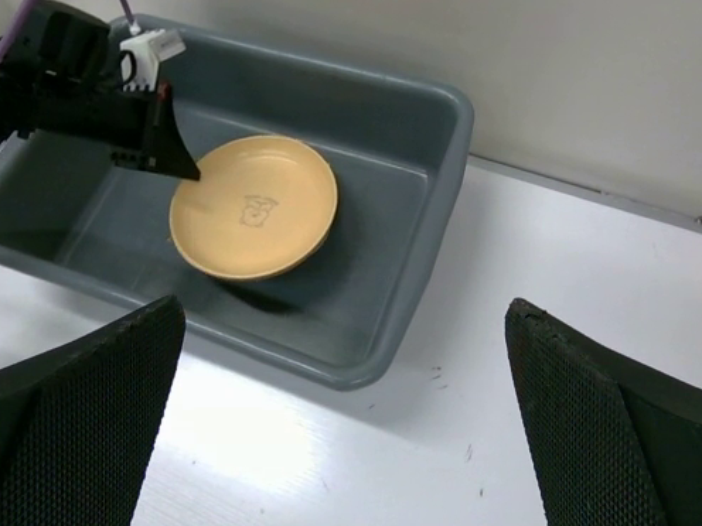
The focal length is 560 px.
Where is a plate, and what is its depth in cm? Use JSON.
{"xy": [259, 211], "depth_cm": 70.6}
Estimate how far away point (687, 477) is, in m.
0.064
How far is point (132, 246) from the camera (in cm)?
74.0
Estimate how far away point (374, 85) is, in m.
0.672
